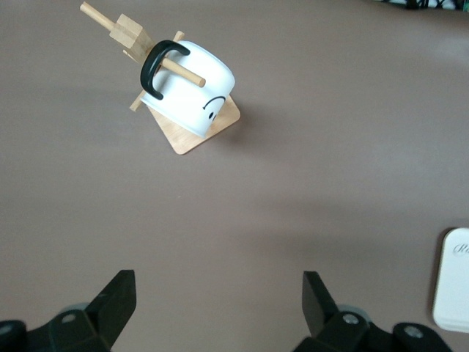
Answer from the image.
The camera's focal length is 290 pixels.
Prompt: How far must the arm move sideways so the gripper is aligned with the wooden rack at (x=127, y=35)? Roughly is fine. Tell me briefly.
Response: Around 95 millimeters left.

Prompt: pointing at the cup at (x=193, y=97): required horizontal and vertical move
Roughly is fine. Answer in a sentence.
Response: Move 40 millimeters left and 141 millimeters up.

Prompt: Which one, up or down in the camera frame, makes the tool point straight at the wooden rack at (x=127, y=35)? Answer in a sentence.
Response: Move up in the image.

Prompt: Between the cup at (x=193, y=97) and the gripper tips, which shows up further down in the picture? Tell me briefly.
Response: In the picture, the gripper tips appear further down.

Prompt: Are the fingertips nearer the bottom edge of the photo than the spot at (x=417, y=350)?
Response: No.

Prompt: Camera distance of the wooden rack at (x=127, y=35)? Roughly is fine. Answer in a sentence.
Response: I'd estimate 270 millimeters.

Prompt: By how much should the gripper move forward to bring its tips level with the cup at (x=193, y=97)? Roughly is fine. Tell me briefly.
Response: Around 171 millimeters to go.

